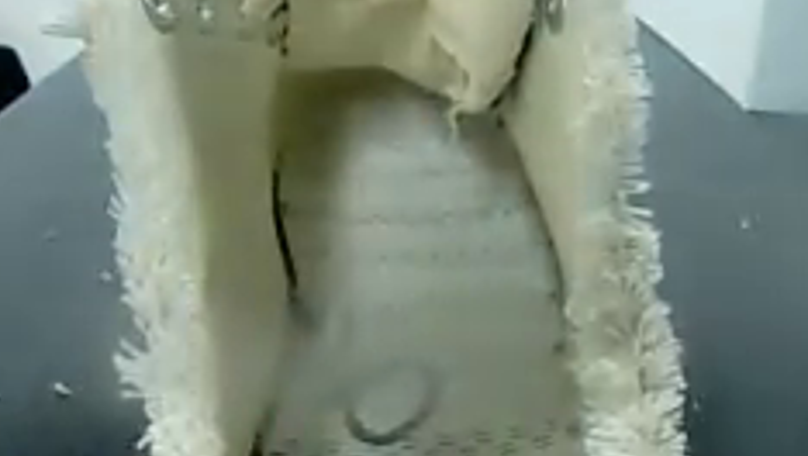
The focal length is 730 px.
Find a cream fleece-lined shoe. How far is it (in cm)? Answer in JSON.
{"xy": [402, 364], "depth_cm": 15.6}
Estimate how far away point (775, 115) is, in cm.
34.0
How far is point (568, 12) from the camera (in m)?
0.116
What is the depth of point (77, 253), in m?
0.206
